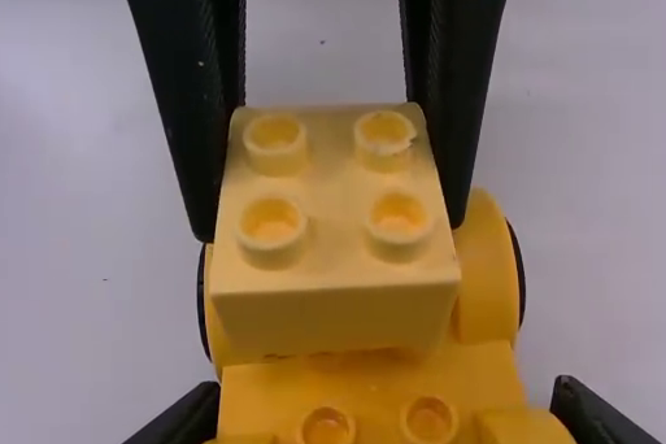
Query: If you stood behind the lens, would the black wheel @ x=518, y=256 be on your right compared to the yellow block @ x=334, y=259?
Result: yes
Query: To switch this shot from landscape to portrait, suppose you rotate it a quarter turn to the right, clockwise. Would the yellow block @ x=334, y=259 then sit above or below the black wheel?
Result: above
